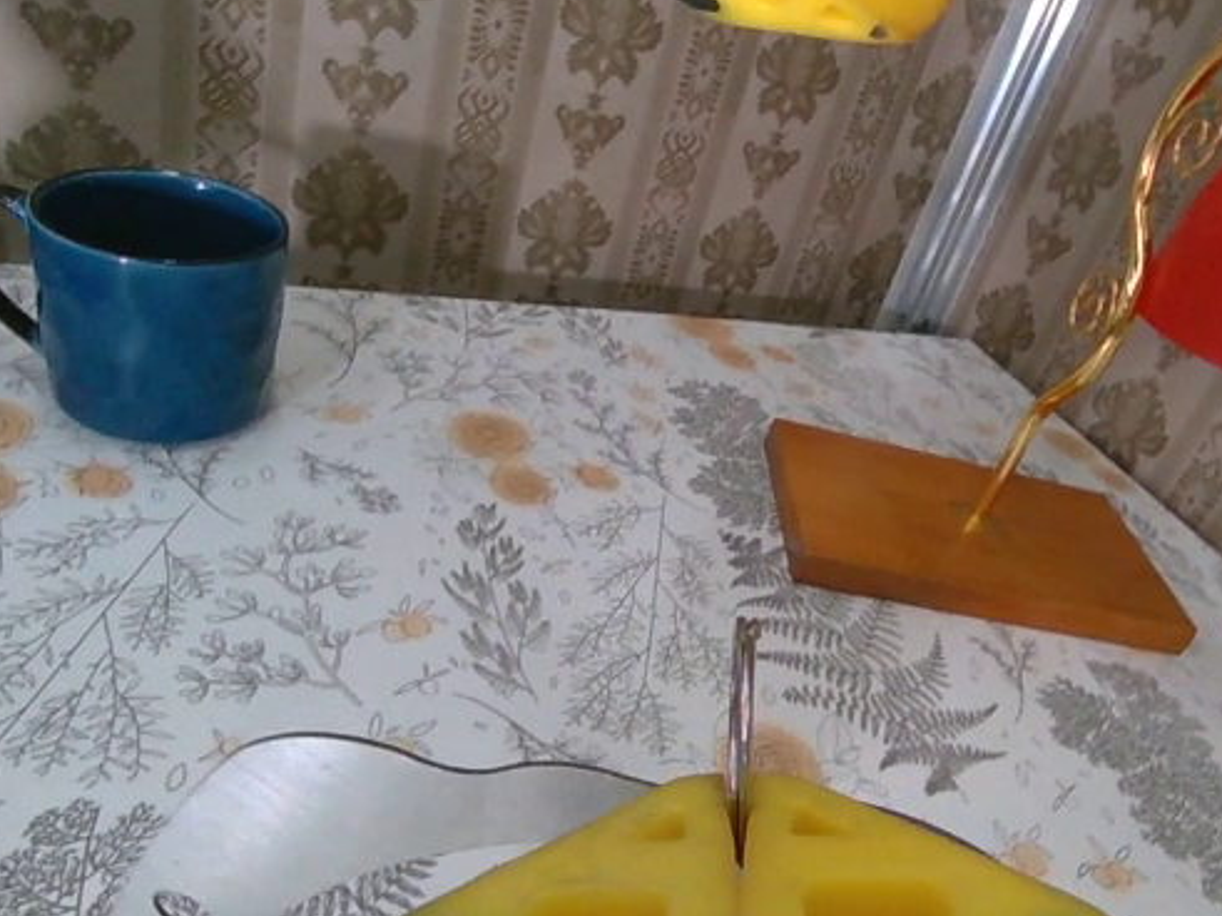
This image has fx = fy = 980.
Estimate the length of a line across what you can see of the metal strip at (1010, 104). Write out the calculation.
Real span ≈ 5.7 cm
Edges: (973, 88), (1041, 117)
Apparent span = √((1041 - 973)² + (117 - 88)²) = 74 px
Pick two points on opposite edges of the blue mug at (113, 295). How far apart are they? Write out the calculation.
Real span ≈ 10.9 cm
Edges: (113, 170), (113, 436)
Apparent span = 436 - 170 = 266 px
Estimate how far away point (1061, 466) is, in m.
0.644
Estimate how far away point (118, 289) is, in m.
0.348
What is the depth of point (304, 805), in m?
0.284
